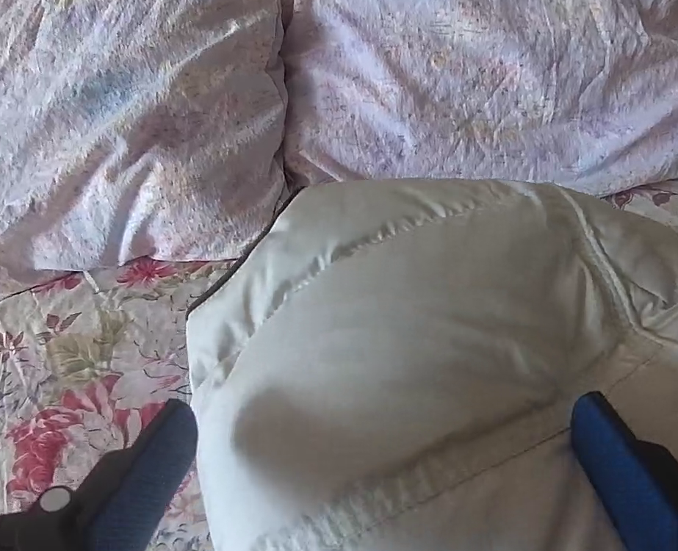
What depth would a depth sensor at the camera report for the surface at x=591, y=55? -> Around 31.1 cm
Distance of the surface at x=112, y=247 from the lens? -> Around 33.9 cm
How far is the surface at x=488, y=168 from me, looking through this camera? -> Around 35.5 cm
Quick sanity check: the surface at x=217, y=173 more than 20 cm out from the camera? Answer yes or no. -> Yes
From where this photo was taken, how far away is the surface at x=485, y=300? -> Around 11.9 cm
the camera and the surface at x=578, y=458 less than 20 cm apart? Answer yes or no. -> Yes
